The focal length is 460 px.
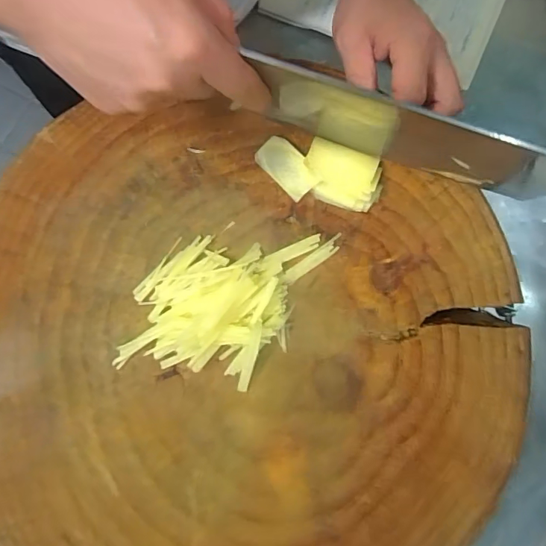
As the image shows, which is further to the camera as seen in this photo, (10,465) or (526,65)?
(526,65)

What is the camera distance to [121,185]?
0.353 meters

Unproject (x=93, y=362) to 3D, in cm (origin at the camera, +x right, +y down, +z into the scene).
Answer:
(-12.3, 5.4, 34.7)

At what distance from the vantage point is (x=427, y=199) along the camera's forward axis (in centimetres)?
35.0

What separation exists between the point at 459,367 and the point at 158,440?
0.691 ft

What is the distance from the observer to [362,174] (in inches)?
13.25

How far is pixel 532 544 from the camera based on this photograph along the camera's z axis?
0.460 metres

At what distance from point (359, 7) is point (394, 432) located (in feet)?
0.973

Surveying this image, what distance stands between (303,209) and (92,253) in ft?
0.524

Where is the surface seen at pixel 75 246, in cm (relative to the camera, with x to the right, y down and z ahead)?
(-14.4, -2.5, 35.0)

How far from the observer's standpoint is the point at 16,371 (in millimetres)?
343

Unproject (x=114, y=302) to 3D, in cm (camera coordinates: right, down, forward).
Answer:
(-11.2, 1.5, 34.9)

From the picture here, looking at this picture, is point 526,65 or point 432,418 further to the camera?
point 526,65

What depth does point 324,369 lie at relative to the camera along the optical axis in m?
0.347

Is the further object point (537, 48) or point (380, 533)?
point (537, 48)

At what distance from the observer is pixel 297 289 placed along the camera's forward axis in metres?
0.350

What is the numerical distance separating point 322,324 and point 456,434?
113mm

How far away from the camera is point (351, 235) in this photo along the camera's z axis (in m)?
0.350

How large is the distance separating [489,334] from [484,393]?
0.129 ft

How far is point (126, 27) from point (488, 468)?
0.349m

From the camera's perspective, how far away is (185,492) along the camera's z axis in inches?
13.42
